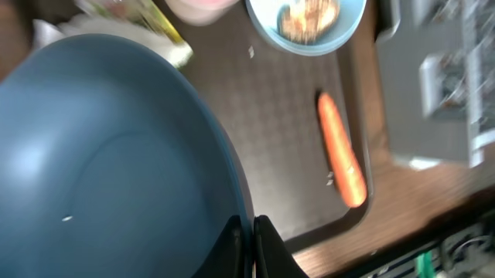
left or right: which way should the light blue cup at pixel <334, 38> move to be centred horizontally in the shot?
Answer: left
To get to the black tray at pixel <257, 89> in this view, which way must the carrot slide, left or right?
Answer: left
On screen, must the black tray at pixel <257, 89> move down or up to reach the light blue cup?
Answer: up
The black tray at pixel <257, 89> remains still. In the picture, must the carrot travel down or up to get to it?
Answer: up
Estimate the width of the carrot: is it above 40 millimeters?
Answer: No.
